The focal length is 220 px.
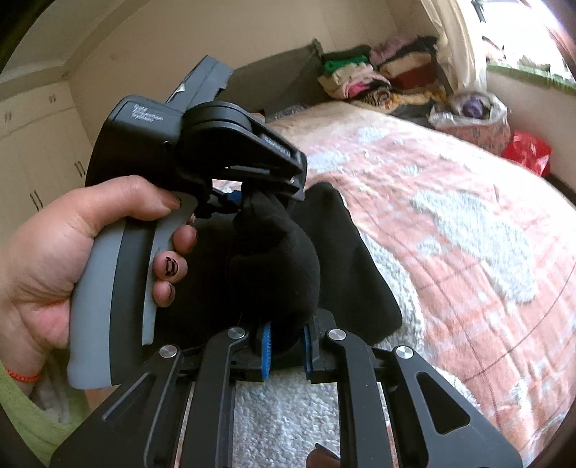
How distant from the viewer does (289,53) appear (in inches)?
58.06

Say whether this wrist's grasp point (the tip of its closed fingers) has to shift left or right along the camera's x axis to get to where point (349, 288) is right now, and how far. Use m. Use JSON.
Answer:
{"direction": "right", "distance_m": 0.045}

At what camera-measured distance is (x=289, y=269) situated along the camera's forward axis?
0.086 metres

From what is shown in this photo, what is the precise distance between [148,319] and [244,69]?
2.150 metres

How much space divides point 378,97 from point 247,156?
4.903ft

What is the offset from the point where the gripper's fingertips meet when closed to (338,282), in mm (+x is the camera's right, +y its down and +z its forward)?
(38, -2, 30)

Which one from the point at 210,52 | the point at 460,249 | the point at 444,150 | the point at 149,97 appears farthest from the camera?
the point at 149,97

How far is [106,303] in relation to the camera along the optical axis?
64 mm

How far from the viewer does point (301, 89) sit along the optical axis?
1.594m

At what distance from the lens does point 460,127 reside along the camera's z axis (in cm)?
82.1

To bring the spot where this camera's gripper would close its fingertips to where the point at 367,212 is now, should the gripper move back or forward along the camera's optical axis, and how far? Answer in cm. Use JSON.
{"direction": "forward", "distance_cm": 12.0}

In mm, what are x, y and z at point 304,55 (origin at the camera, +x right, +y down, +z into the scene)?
(160, -1595, 1462)

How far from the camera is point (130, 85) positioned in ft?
5.020

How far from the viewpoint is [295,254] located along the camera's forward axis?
0.088m

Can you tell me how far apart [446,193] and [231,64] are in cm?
221.4

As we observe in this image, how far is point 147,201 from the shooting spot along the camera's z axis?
3.52 inches

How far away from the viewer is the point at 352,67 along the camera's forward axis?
1145 millimetres

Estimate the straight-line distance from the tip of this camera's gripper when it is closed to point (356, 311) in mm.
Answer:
50

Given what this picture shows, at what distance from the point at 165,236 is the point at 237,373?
0.071m

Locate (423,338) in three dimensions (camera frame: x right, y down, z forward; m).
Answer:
(0.091, 0.068, 0.114)

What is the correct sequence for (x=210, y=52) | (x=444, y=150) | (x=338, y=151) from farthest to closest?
(x=210, y=52) > (x=338, y=151) > (x=444, y=150)

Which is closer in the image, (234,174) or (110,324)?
(110,324)

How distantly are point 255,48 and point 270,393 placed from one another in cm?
235.6

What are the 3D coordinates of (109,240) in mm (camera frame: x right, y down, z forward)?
(-78, 2, 75)

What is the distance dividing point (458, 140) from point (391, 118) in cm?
32.6

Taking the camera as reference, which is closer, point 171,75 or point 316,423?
point 316,423
